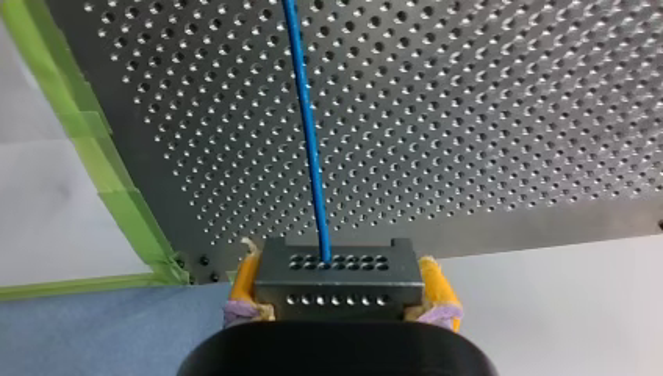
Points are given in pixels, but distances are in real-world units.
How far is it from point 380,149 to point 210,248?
0.229 m

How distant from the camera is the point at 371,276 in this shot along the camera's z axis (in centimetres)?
11.5

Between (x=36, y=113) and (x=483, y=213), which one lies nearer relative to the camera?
(x=36, y=113)

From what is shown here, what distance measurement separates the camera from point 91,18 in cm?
36.2

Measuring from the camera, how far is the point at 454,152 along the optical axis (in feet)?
1.441

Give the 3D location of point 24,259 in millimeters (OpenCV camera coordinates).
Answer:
(-364, 68, 556)

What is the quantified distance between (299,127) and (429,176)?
134 mm

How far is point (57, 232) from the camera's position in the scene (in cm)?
52.4

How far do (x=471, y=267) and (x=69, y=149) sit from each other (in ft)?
1.555

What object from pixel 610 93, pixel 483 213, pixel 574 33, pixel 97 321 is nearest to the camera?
pixel 574 33

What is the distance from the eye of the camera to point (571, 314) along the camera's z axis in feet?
2.271

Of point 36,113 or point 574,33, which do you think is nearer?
point 574,33

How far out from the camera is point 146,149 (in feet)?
1.452

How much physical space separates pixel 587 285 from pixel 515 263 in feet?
0.434

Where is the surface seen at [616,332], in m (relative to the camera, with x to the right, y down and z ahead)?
(0.475, 0.220, 0.791)

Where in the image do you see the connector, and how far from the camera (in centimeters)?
(335, 265), 11.9 centimeters

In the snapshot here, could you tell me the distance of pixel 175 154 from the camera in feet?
1.461

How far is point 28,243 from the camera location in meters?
0.538
